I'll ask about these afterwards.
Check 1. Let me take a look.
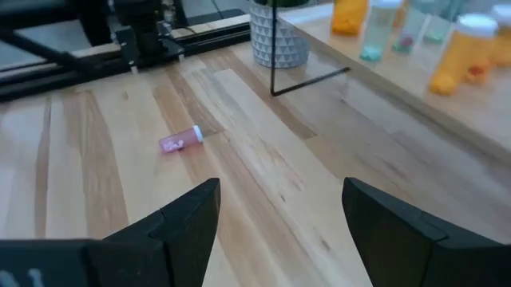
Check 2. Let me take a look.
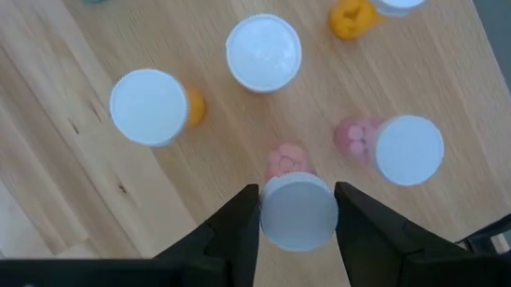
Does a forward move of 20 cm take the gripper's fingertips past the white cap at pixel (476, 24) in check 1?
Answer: Yes.
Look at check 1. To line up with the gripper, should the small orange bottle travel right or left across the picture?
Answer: Left.
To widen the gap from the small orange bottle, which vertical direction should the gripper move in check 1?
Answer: Down.
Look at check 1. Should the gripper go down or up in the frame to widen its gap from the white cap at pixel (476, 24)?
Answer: Down.
